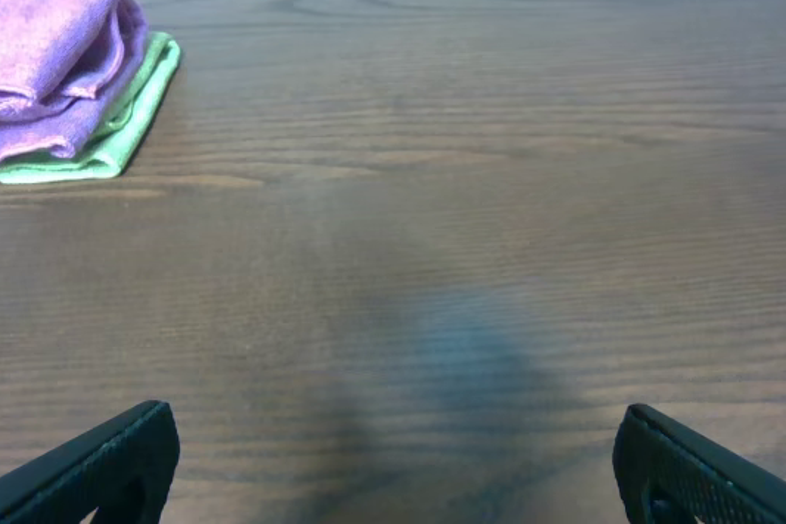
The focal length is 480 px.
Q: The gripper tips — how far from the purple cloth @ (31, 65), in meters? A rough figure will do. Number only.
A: 0.29
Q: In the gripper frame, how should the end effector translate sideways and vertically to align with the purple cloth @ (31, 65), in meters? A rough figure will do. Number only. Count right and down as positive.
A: [-0.20, -0.05]
